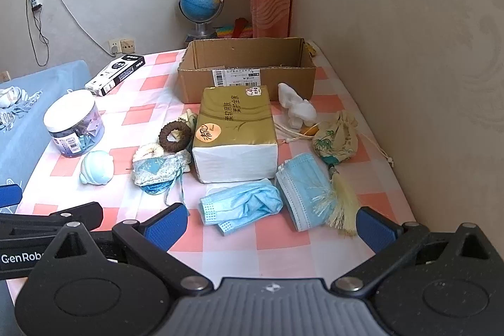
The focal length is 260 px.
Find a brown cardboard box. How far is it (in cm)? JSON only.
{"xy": [282, 60], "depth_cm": 52.6}
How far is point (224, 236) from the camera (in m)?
0.263
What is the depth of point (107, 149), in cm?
35.5
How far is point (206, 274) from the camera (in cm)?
23.1
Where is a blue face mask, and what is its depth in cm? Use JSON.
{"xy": [308, 194], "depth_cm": 27.2}
